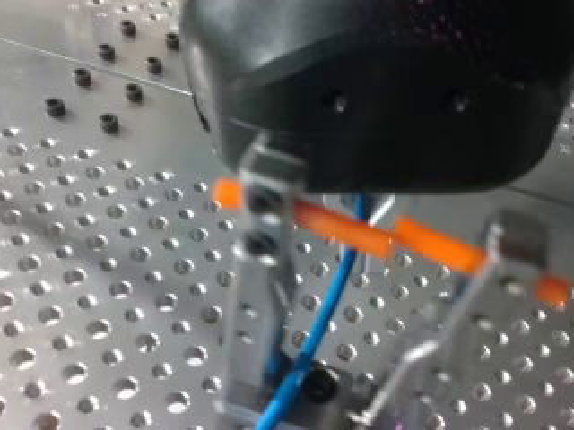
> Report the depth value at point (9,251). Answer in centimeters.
24.2 centimeters
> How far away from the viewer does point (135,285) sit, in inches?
9.5 inches
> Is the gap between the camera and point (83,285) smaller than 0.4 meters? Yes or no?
yes
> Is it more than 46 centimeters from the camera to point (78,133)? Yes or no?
no
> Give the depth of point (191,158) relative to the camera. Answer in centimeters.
29.8 centimeters
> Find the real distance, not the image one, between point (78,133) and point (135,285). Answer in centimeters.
10.3 centimeters
